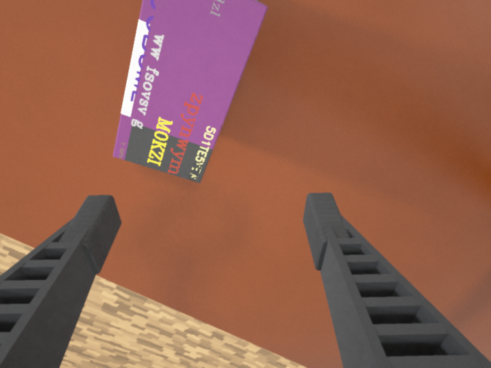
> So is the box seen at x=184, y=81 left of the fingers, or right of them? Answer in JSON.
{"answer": "left"}
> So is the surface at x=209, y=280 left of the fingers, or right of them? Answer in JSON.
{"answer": "left"}
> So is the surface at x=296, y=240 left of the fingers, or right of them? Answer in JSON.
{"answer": "right"}
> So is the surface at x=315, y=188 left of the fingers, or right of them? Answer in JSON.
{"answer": "right"}
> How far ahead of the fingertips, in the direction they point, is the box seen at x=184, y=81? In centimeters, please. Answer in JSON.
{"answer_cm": 9.1}
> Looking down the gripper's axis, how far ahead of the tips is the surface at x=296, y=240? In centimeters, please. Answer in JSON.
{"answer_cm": 17.8}
